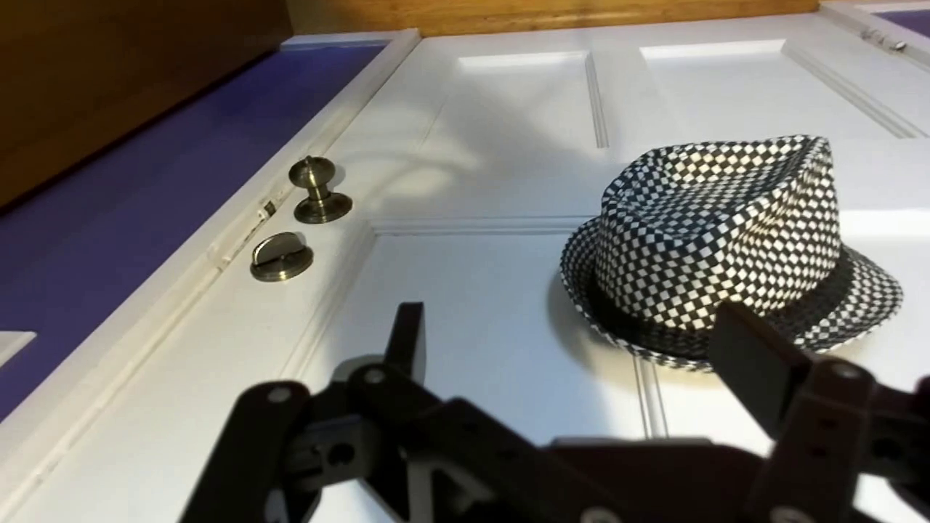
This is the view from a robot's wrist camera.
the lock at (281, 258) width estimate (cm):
6.1
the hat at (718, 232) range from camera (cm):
35.9
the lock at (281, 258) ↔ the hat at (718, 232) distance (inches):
15.8
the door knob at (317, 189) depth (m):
0.616
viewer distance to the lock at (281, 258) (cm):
54.1
